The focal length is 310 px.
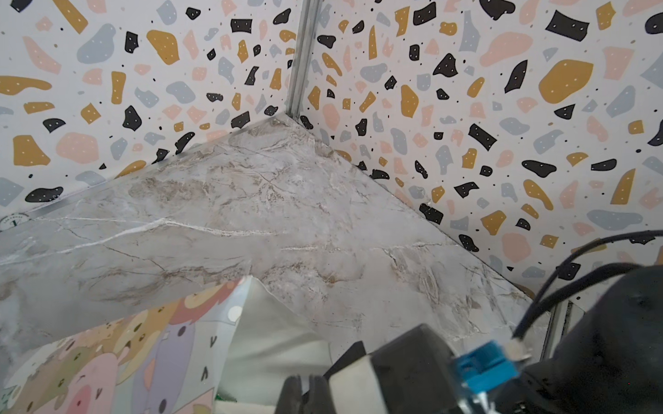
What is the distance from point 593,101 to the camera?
1.674 feet

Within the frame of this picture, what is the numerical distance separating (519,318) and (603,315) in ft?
1.700

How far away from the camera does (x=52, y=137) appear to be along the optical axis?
1.411 feet

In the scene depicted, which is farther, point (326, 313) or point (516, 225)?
point (516, 225)

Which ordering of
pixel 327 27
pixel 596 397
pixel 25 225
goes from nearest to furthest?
pixel 596 397, pixel 25 225, pixel 327 27

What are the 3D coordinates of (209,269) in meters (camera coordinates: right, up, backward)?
(-0.190, -0.091, -0.455)

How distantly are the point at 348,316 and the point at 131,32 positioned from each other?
0.517 m

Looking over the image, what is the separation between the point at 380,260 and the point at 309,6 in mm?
530

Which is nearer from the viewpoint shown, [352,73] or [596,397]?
[596,397]

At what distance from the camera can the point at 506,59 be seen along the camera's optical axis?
550mm

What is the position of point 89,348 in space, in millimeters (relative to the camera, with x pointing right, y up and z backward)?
(-174, -95, -202)

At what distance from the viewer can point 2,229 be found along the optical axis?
417 millimetres

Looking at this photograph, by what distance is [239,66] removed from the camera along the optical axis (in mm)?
639

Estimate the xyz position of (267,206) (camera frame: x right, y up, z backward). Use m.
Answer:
(-0.124, -0.002, -0.572)

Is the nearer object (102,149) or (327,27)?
(102,149)

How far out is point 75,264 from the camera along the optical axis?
401 mm

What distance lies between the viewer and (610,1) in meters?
0.462

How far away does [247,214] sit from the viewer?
1.791 feet

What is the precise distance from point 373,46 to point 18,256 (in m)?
0.697

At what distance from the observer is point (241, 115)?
71.6cm

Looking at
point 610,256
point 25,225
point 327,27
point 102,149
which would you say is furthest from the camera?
point 327,27

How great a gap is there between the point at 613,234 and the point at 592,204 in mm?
61

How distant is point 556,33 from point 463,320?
44.3cm
